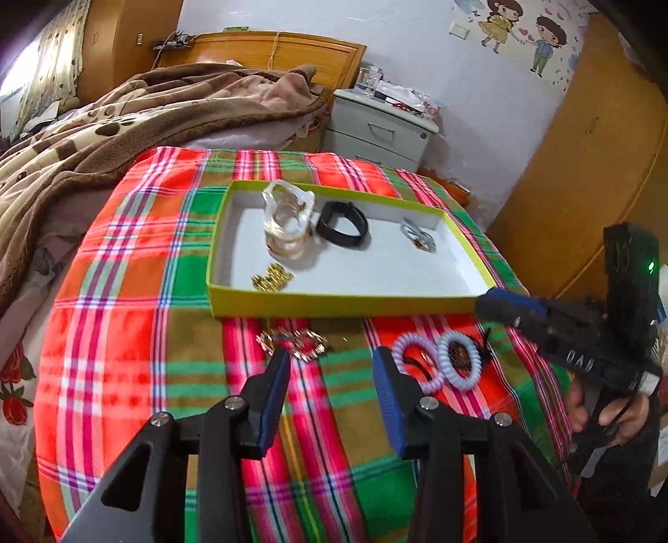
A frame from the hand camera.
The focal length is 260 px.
- Which would the camera see as farther away: the plaid cloth at [125, 267] or the spot at [327, 159]?
(A) the plaid cloth at [125, 267]
(B) the spot at [327, 159]
- (B) the spot at [327, 159]
- Has the spot at [234, 399] got more than 10 cm of space between it and the camera?
(A) Yes
(B) No
- (B) No
- what depth is the tray at [334, 302] at
(A) 10.4 cm
(B) 18.1 cm
- (B) 18.1 cm
- Find the depth of the spot at [392, 153].
(A) 46.4 cm
(B) 85.5 cm
- (B) 85.5 cm
- What distance separates the spot at [470, 188] from the camera?
(A) 122.1 cm
(B) 36.3 cm
(C) 66.6 cm
- (A) 122.1 cm
